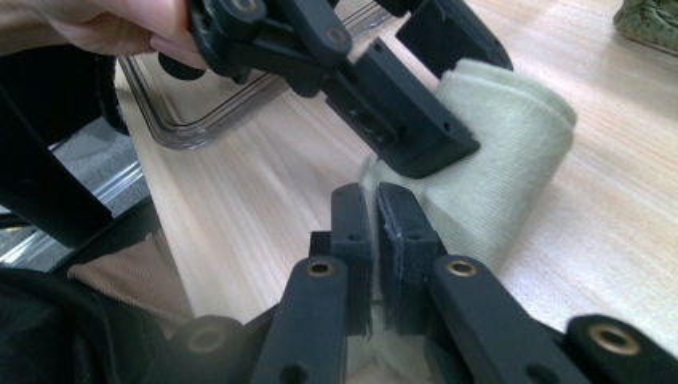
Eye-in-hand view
The z-distance from the camera to the sock seen at <496, 160> is 9 centimetres.
Depth-wise, of point <157, 248> and point <288, 189>, the nearer is point <288, 189>.
Comparing how far point <130, 168> and point <149, 156> are from the camera, the farther is point <130, 168>.
Point <136, 79> is at a depth of 22 centimetres.
Point <256, 151> has a depth from the camera of 17 centimetres.
Point <167, 119> lies at roughly 19 centimetres from the camera.
Between point <288, 189> and the sock seen at <496, 160>, the distance is 9 centimetres.
